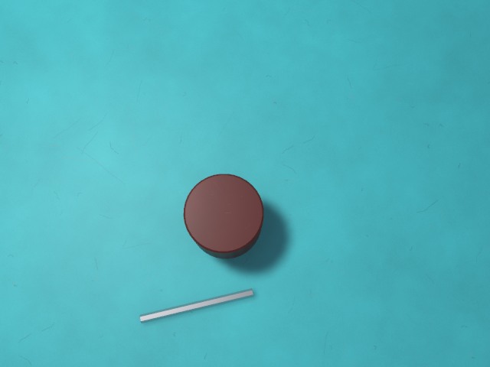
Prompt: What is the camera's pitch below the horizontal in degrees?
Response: 79 deg

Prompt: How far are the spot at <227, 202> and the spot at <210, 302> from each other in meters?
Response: 0.079 m

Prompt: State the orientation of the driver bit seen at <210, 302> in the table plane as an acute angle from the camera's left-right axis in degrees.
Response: 13 deg

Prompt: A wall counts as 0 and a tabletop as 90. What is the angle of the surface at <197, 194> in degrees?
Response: 90 deg

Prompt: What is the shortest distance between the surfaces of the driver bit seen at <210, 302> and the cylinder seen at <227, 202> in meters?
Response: 0.023 m

